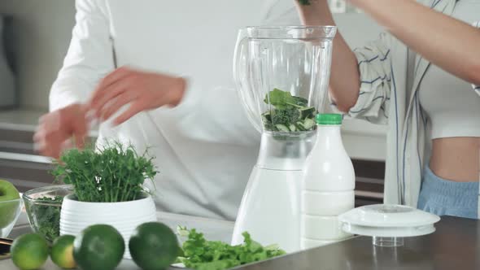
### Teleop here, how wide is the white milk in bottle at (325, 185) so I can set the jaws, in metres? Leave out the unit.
0.09

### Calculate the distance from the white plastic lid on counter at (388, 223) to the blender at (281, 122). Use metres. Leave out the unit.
0.33

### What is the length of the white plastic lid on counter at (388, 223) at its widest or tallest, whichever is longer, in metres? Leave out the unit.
0.16

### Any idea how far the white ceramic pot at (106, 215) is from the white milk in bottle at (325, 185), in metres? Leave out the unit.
0.37

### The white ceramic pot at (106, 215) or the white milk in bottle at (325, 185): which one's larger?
white milk in bottle

